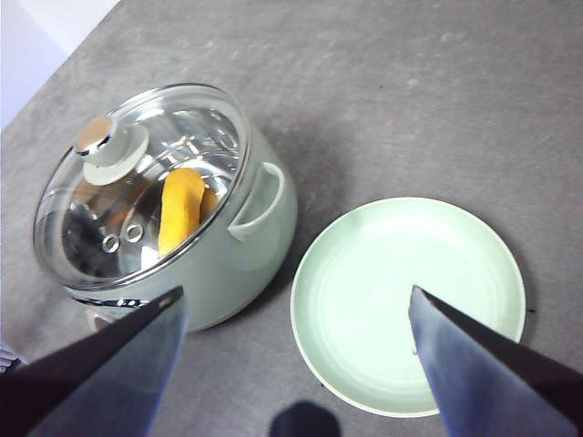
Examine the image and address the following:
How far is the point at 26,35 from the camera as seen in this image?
2.971 feet

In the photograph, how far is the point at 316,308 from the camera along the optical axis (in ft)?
1.315

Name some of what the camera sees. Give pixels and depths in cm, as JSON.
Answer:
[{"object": "steamer", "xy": [228, 245], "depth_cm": 35.3}]

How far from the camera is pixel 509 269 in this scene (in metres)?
0.340

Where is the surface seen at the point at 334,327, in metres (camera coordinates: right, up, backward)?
(0.034, -0.104, -0.387)

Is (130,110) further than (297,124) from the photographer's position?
No

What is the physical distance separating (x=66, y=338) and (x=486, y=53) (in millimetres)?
616

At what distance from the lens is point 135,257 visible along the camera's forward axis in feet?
1.490

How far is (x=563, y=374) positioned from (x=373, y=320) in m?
0.304

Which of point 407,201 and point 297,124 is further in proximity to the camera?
point 297,124

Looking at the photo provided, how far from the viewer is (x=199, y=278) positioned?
35.4cm

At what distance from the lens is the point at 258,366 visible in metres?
0.401

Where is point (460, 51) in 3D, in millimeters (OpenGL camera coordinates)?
(202, 208, -516)

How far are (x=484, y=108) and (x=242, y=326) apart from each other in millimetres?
355

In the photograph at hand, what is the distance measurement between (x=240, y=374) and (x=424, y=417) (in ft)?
0.574

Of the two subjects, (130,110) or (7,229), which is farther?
(7,229)

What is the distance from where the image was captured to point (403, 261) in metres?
0.396

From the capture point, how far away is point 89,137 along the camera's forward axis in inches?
14.48
